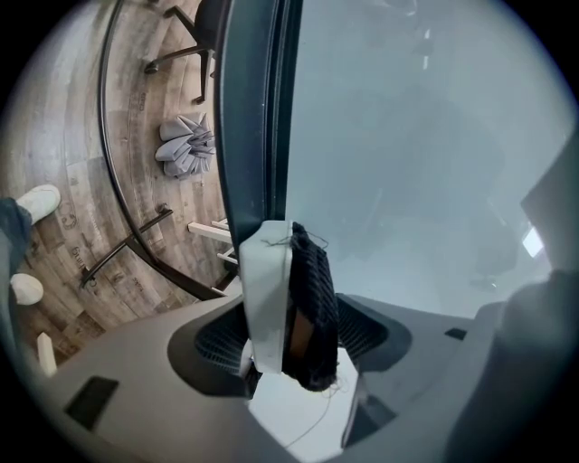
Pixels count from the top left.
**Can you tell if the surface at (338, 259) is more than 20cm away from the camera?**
No

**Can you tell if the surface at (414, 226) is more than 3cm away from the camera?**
Yes

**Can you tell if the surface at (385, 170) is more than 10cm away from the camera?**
No

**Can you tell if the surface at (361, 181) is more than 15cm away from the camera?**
No

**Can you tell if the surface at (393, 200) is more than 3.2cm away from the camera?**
Yes

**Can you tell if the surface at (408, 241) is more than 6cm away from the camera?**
Yes

